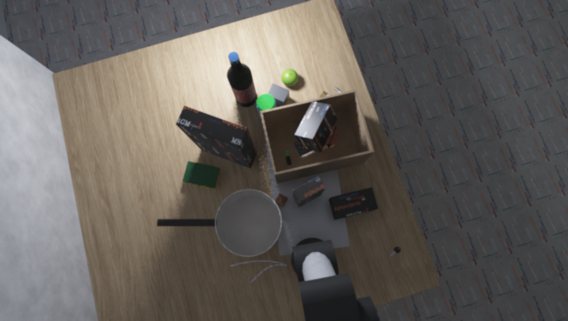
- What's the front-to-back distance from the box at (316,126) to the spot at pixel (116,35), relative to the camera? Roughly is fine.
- Approx. 1.1 m
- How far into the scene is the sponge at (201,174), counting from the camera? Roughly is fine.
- Approx. 1.3 m
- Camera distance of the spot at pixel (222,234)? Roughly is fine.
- Approx. 1.2 m
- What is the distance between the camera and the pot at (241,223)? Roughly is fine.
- Approx. 1.2 m
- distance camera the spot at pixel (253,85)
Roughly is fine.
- Approx. 1.2 m
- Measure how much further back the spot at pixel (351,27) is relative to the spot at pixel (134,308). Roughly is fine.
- Approx. 1.0 m
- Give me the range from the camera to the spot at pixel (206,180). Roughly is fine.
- Approx. 1.3 m
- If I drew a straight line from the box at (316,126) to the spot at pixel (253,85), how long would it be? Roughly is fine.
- Approx. 0.3 m
